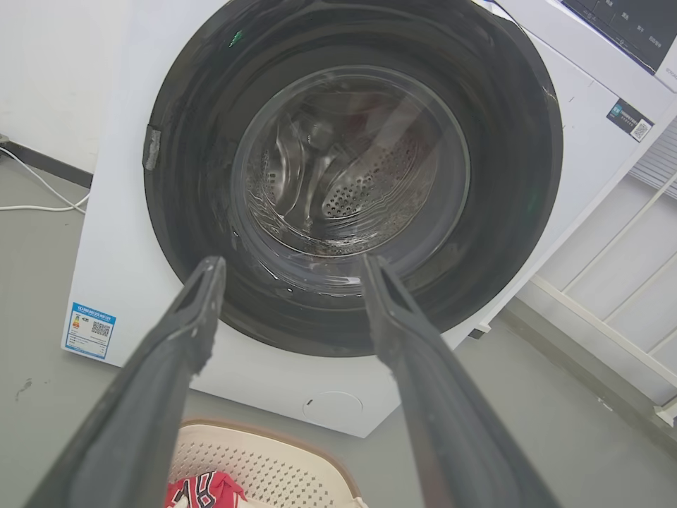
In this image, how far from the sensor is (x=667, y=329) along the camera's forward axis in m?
1.60

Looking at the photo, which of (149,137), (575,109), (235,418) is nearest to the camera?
(149,137)

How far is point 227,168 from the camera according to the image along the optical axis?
0.42 metres

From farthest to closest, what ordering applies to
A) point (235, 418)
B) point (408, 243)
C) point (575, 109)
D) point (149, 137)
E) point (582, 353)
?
point (582, 353) > point (235, 418) > point (408, 243) > point (575, 109) > point (149, 137)

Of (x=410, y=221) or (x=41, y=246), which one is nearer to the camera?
(x=410, y=221)

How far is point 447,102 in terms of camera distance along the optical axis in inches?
15.77

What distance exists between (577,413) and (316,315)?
1352mm

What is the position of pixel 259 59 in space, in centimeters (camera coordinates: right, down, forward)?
(-8.3, -20.3, 34.5)

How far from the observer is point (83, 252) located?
45.2cm

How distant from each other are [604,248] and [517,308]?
1.516ft

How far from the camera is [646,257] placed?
1.60m

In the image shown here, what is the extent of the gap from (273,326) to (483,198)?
336mm

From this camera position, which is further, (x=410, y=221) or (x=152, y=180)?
(x=410, y=221)

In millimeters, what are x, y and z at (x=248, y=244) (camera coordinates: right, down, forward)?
(-131, -14, 489)

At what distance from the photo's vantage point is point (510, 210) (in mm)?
452

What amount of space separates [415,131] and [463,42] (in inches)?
4.46

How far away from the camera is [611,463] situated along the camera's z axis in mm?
1191

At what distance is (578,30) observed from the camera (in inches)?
15.54

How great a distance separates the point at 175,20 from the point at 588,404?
1.83 meters

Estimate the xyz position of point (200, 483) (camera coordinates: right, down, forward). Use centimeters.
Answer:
(-19.3, 32.3, 46.5)

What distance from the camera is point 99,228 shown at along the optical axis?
437 mm

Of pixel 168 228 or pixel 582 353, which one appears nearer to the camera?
pixel 168 228

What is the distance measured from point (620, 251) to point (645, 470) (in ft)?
2.89
